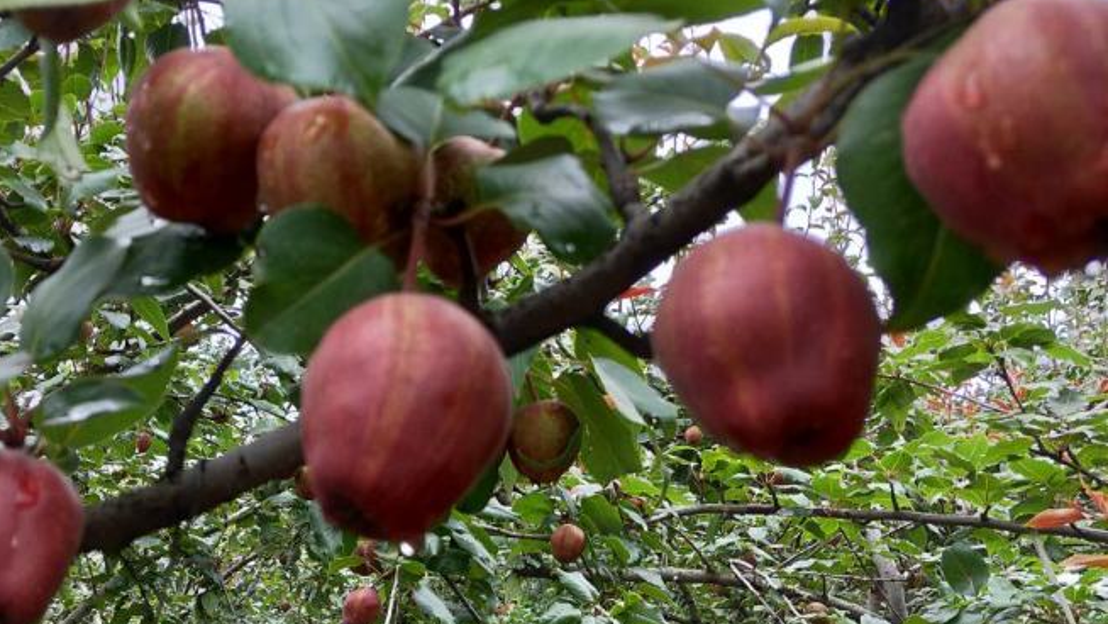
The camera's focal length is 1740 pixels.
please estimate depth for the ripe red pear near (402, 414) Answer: It's 58.9 centimeters away.
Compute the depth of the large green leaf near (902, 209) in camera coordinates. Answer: Its depth is about 60.7 centimeters.
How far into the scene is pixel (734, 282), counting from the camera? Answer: Its depth is about 60.2 centimeters.
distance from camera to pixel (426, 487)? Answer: Estimated at 60.3 centimeters.
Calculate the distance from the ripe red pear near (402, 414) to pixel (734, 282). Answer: About 12.4 centimeters, straight-line.
